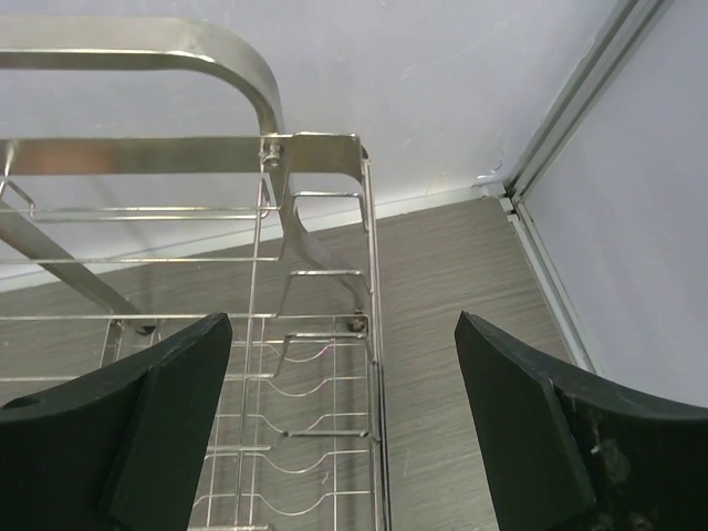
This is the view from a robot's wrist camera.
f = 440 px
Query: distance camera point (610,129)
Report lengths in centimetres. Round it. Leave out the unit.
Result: 49
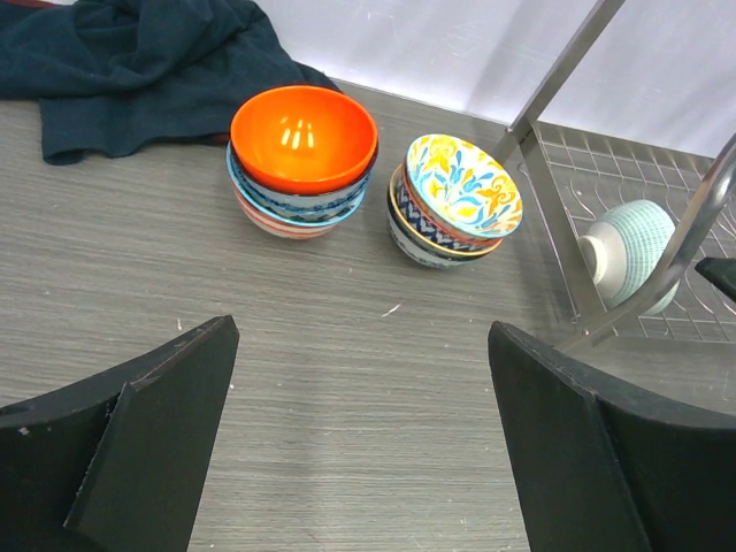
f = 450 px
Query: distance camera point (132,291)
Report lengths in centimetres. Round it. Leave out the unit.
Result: 36
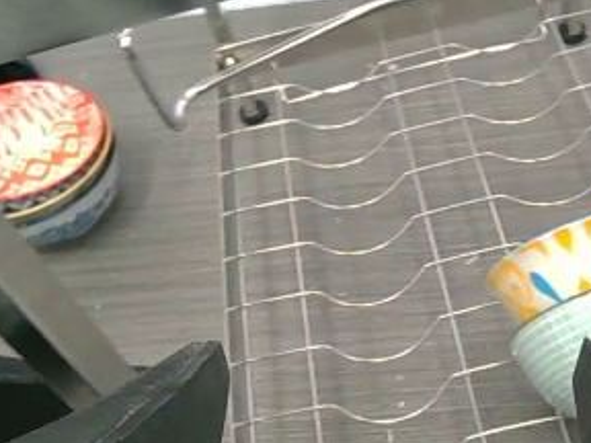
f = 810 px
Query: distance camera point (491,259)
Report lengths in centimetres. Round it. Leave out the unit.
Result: 51
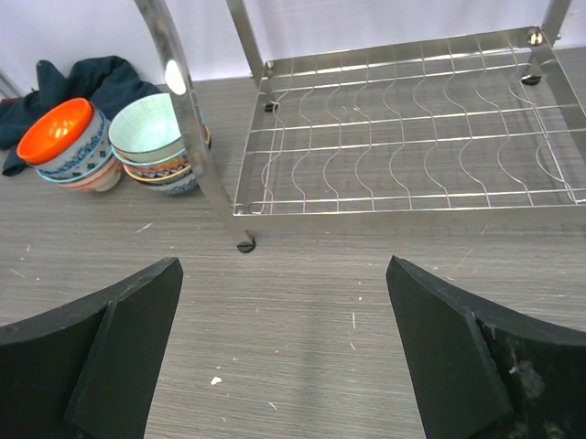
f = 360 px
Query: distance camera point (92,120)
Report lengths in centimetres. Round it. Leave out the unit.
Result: 47
